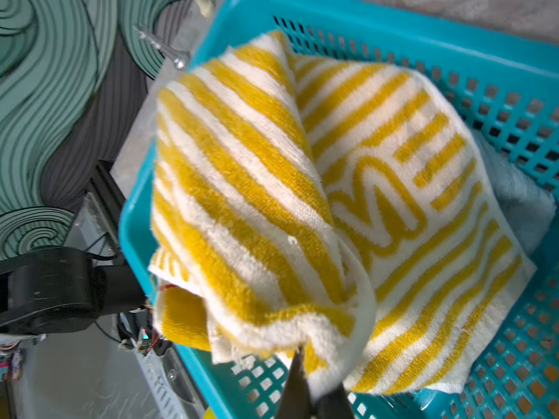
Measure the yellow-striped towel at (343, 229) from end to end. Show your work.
Real span ~ 24.2 cm
Opposite edges: (155, 175), (527, 282)
Span in pixels = sqrt((527 - 155)**2 + (282 - 175)**2) = 387 px
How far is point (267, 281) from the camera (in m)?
0.082
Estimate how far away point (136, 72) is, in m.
0.476
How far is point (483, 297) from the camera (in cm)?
16.3
